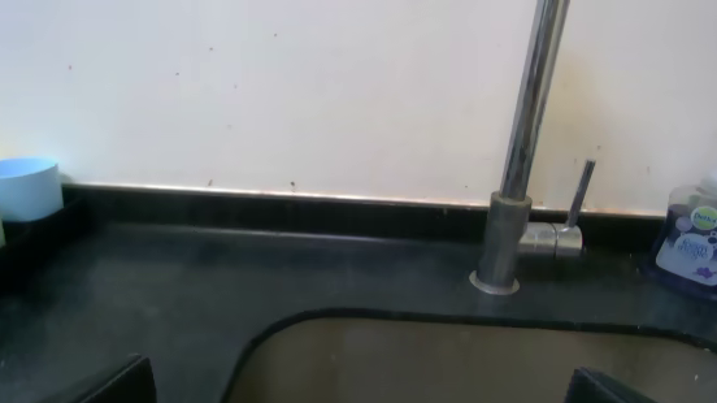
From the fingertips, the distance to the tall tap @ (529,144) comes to thirty-one centimetres.
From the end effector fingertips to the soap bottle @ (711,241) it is forty-three centimetres.
